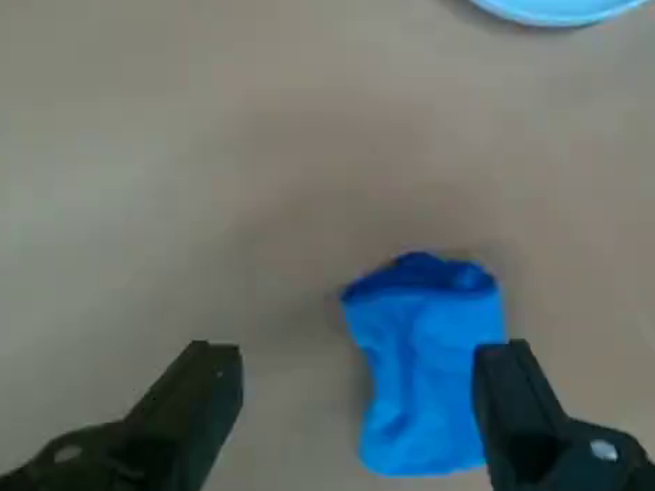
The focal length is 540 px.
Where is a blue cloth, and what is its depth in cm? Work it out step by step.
Location: (420, 315)
Edge pixels: (416, 253), (441, 472)
Size in pixels = √((441 − 416)² + (472 − 253)²) = 220 px
Actual size ≈ 14.8 cm
Distance = focal length × actual size / size in pixels = 540 × 14.8 / 220 = 36.3 cm
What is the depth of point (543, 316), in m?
0.385
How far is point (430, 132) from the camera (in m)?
0.355
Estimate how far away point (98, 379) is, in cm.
38.8
